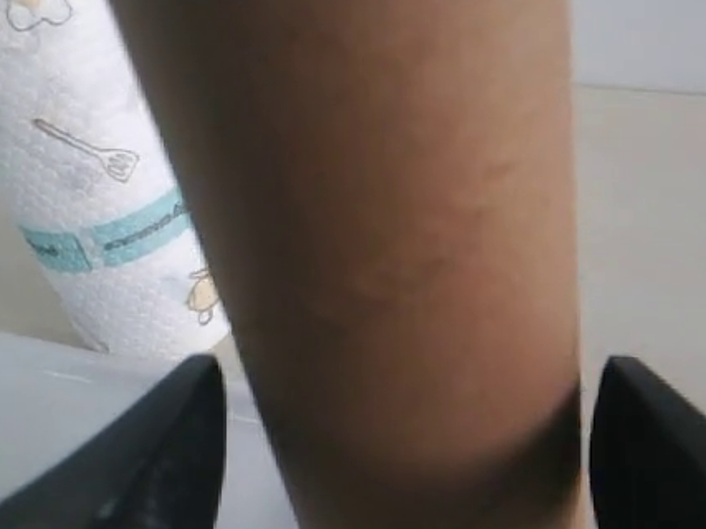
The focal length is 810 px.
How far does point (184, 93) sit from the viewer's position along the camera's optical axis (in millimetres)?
84

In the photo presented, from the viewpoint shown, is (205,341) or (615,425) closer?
(615,425)

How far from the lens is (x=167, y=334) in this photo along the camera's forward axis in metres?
0.368

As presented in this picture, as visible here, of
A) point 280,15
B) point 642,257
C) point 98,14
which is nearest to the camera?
point 280,15

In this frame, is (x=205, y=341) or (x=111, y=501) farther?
(x=205, y=341)

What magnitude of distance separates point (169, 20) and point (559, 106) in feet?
0.140

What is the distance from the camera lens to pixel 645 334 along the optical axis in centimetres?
33.9

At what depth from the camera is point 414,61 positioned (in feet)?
0.247

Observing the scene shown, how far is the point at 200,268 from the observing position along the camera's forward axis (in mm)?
363

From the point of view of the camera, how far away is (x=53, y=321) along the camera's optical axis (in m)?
0.421

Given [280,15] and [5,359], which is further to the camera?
[5,359]

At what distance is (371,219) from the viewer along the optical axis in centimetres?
8.5

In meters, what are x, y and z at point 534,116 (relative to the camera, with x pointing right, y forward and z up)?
(0.020, 0.085, 0.016)

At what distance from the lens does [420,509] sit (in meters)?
0.112

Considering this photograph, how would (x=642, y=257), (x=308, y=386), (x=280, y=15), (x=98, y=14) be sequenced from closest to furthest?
(x=280, y=15) → (x=308, y=386) → (x=98, y=14) → (x=642, y=257)

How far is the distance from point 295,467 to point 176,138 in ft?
0.169

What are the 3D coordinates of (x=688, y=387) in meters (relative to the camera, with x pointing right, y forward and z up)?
(0.130, 0.314, -0.048)

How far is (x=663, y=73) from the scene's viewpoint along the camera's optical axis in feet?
1.556

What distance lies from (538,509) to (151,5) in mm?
85

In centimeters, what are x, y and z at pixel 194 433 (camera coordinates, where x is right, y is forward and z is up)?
(-2.0, 10.6, -2.1)
